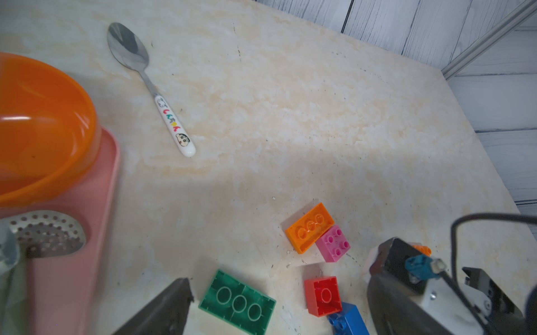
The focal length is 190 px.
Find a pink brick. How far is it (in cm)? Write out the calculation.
Pixel: (332, 243)
Opposite edges: (320, 252), (345, 237)
Apparent size = √((345 − 320)² + (252 − 237)²) = 29 px
Actual size ≈ 3.7 cm
Depth = focal length × actual size / apparent size = 190 × 3.7 / 29 = 24.2 cm
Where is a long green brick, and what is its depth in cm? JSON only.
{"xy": [236, 302], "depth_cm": 17.5}
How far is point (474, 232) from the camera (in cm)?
37.5
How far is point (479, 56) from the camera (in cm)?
57.4
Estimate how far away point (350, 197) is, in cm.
28.8
